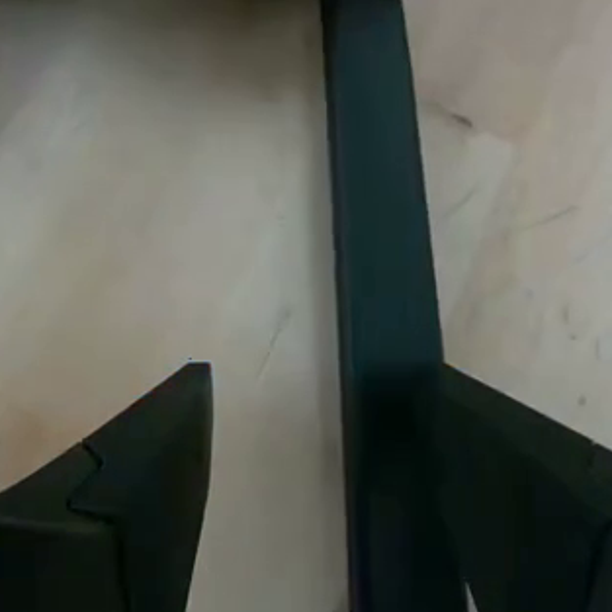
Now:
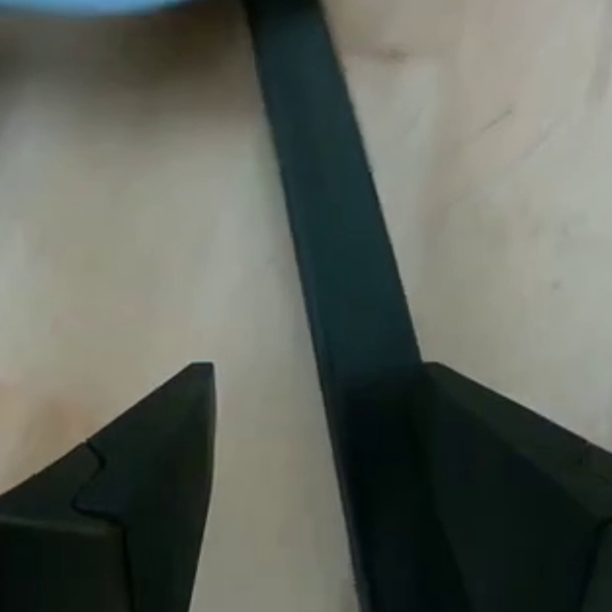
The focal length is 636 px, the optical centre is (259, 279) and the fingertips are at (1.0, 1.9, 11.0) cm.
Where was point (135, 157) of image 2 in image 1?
[177, 132]
